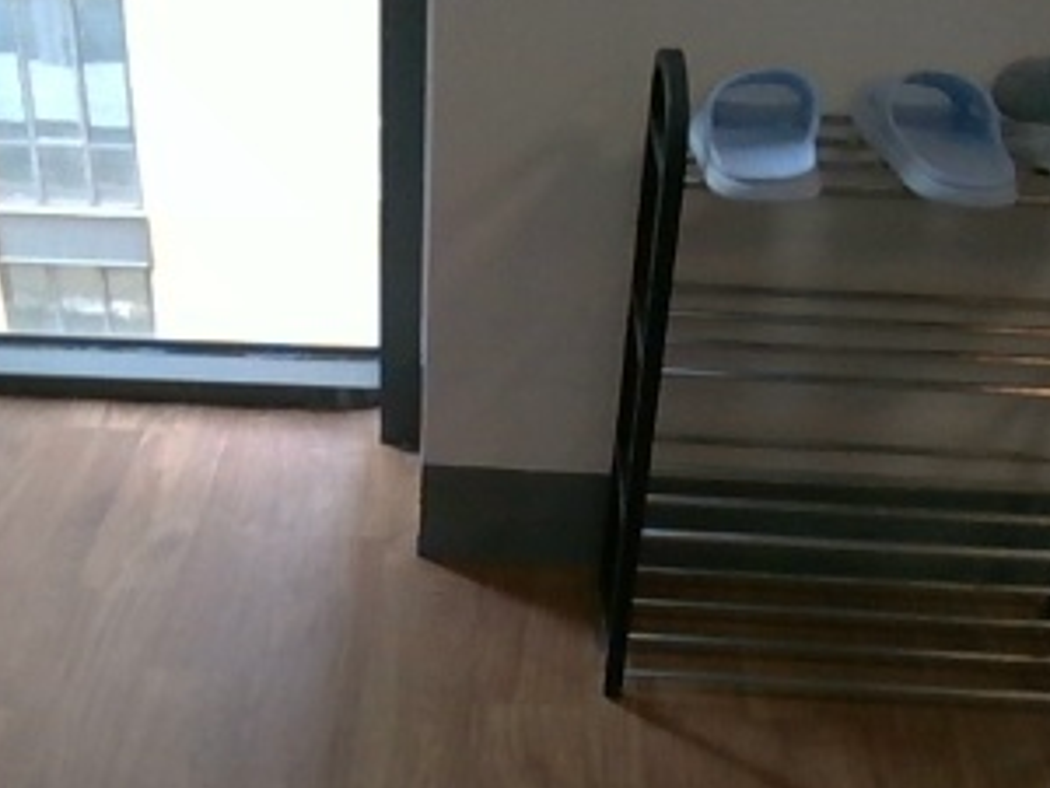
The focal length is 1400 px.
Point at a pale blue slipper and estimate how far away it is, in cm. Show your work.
Pixel: (932, 124)
Endpoints: (866, 138), (999, 138)
Span in pixels = 999 - 866 = 133 px
Physical span: about 9.9 cm
Depth = focal length * physical span / span in pixels = 1400 * 9.9 / 133 = 104.2 cm
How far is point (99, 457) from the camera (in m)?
1.573
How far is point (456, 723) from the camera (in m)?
1.191
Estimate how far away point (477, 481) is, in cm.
136.7
